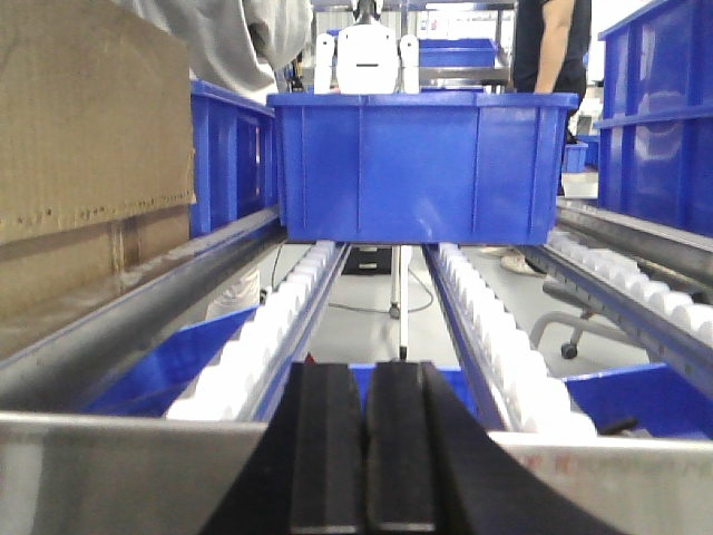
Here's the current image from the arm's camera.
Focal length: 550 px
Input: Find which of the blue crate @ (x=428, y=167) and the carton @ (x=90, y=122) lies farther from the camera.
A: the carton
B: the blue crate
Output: B
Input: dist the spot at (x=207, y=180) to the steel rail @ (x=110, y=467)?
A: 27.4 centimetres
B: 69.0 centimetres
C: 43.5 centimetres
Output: C
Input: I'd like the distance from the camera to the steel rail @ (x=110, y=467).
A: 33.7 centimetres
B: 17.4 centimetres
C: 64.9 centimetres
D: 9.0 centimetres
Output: B
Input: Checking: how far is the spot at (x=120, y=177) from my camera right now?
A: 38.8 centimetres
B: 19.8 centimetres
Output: A
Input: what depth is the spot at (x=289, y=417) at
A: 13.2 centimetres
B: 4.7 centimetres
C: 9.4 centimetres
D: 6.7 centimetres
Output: C
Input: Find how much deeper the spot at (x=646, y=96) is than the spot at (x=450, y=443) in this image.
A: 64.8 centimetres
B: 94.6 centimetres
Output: A
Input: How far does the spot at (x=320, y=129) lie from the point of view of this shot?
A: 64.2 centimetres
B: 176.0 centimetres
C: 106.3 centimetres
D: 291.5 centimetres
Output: A
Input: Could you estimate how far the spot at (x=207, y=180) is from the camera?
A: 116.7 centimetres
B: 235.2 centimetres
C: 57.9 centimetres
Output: C
